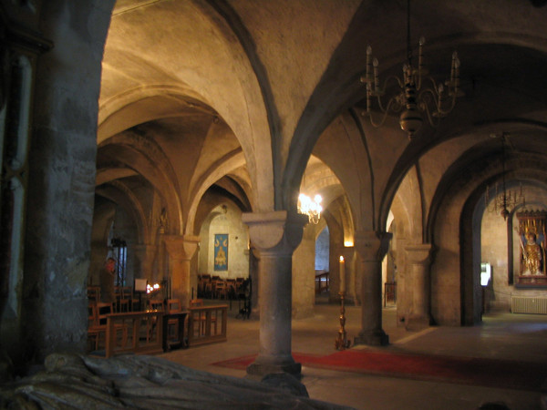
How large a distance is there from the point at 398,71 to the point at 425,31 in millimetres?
1253

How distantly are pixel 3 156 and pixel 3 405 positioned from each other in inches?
45.6

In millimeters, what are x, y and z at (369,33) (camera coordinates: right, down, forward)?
(1208, -2158, 6477)

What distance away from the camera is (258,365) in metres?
6.63

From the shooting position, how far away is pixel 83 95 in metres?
2.91

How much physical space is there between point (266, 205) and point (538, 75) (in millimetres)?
4670

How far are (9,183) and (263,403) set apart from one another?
1.61 metres

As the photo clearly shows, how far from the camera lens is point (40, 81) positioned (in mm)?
2756

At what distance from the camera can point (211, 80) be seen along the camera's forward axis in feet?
23.8

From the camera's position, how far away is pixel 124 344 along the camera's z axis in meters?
8.16

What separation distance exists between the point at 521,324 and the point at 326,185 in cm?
661

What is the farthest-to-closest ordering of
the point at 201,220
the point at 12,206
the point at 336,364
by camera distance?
the point at 201,220 → the point at 336,364 → the point at 12,206

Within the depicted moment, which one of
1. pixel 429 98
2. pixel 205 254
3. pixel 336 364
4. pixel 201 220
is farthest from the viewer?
pixel 205 254

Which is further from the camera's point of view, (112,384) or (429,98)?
(429,98)

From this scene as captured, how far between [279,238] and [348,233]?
14190 millimetres

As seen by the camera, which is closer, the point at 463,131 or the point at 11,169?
the point at 11,169

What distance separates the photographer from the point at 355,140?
9.94m

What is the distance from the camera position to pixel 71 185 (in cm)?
282

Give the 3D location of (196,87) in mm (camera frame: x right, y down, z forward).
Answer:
(-1116, -1697, 7469)

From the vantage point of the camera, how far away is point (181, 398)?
222 centimetres

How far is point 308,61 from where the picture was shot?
6645mm

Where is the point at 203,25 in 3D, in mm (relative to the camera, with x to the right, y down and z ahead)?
(-876, -2250, 6477)
